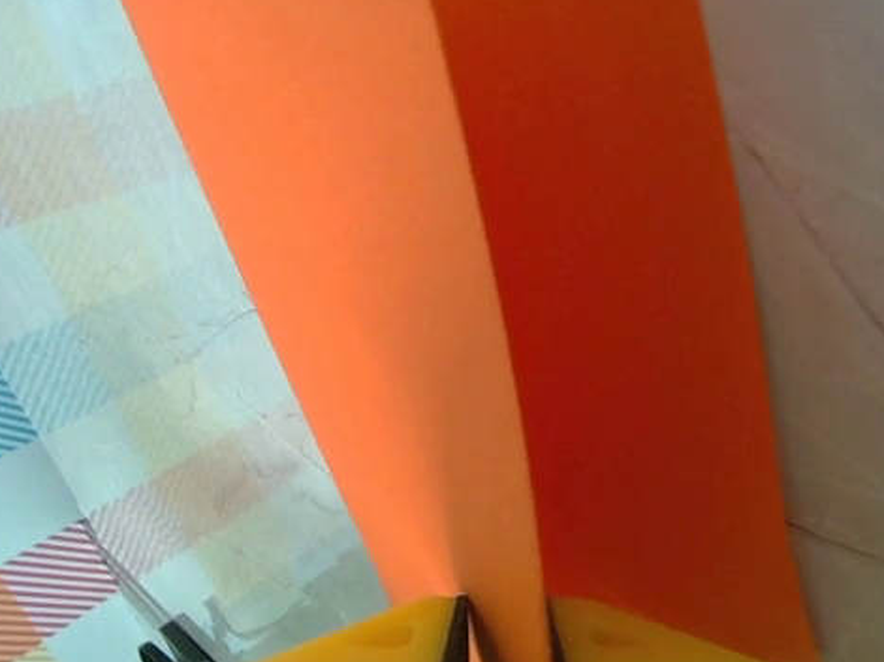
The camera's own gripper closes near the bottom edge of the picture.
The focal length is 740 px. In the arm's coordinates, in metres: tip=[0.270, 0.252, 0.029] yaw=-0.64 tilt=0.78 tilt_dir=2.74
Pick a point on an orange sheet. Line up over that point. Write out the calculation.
Orange sheet: pixel (283, 21)
Going straight down, the gripper lands at: (501, 633)
Offset right in the picture ≈ -0.044 m
Offset up in the picture ≈ 0.064 m
Picture right, in the arm's axes = (cos(yaw), sin(yaw)) = (cos(-0.64), sin(-0.64)) = (0.802, -0.597)
Picture up, in the arm's axes = (-sin(yaw), cos(yaw)) = (0.597, 0.802)
Move = offset right * picture right + offset up * picture up = -0.044 * (0.802, -0.597) + 0.064 * (0.597, 0.802) = (0.003, 0.078) m
Goal = tip + move = (0.270, 0.252) + (0.003, 0.078) = (0.273, 0.330) m
Length of the move = sqrt(0.003^2 + 0.078^2) = 0.078 m
Lined up before the move (within 0.02 m)? 0.078 >= 0.02, so no
